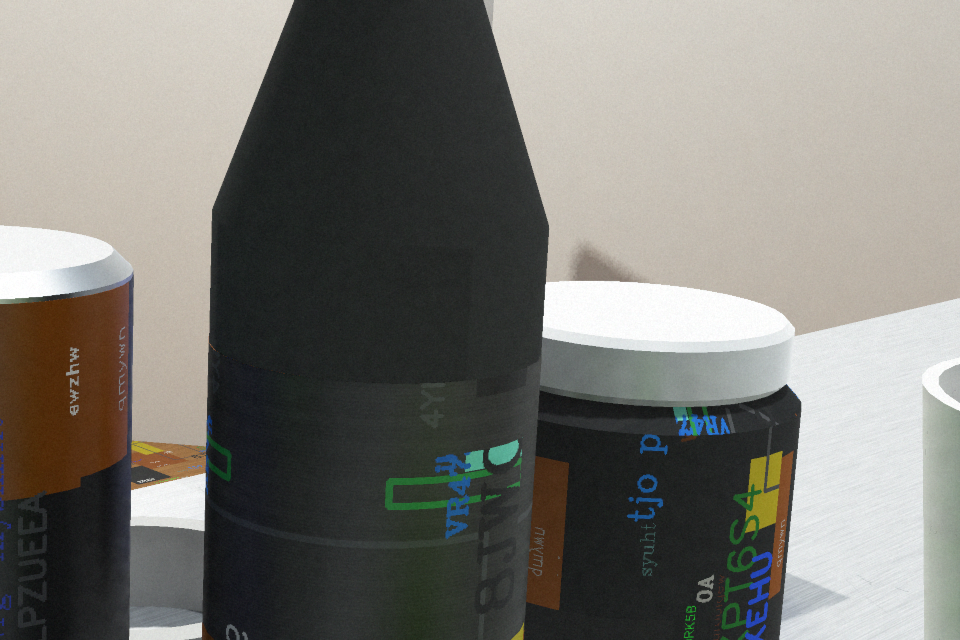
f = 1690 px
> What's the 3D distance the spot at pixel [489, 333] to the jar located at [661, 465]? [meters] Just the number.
0.10
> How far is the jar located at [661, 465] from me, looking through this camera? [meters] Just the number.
0.37
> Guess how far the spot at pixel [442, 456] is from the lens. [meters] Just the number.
0.28
